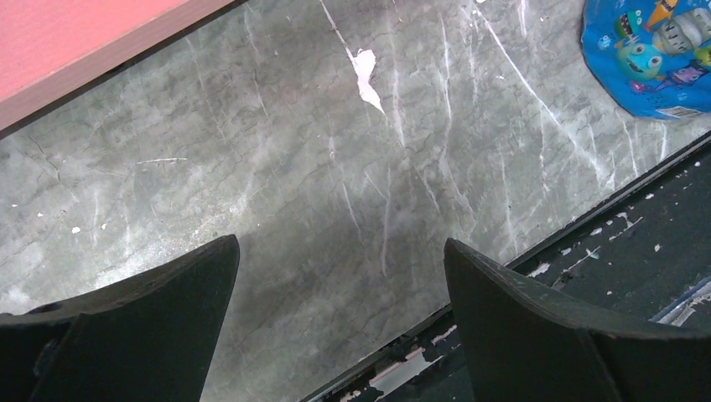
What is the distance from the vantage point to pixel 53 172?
15.6 cm

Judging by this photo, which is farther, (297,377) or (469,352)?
(297,377)

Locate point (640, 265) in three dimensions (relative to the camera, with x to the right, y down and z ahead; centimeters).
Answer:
(16.3, 3.5, 20.4)

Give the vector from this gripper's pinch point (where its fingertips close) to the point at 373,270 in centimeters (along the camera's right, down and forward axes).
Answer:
(1.5, 1.5, 2.9)

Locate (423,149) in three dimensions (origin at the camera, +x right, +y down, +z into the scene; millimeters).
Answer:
(36, -28, 187)

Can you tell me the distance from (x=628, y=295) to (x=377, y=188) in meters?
0.155

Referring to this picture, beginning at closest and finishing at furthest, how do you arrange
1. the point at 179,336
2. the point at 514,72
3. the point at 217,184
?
the point at 179,336 < the point at 217,184 < the point at 514,72

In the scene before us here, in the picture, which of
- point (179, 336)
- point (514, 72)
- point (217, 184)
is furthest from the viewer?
point (514, 72)

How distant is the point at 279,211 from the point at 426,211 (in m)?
0.073

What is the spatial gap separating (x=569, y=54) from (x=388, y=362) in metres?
0.199

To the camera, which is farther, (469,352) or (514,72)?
(514,72)

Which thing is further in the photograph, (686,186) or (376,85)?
(686,186)

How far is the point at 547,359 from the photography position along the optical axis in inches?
2.75

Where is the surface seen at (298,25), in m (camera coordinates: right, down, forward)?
(-0.028, -0.089, 0.180)

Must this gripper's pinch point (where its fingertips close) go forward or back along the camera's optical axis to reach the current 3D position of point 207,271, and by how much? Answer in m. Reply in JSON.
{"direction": "back", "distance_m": 0.030}

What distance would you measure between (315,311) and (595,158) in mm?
178

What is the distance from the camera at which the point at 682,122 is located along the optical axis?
218 millimetres

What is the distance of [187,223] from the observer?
165mm

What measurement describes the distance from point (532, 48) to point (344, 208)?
5.58 inches

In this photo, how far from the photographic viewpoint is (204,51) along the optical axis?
0.563ft

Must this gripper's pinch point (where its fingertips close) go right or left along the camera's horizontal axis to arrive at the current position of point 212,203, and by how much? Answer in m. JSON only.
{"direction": "left", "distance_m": 0.060}

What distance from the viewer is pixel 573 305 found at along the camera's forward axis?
0.270 feet

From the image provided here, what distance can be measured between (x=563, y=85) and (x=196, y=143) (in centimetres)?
20.1

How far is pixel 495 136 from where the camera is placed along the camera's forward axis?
195mm

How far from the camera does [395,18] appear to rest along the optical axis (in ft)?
0.622

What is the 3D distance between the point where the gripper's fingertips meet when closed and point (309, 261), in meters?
0.030

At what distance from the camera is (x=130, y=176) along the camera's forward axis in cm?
16.2
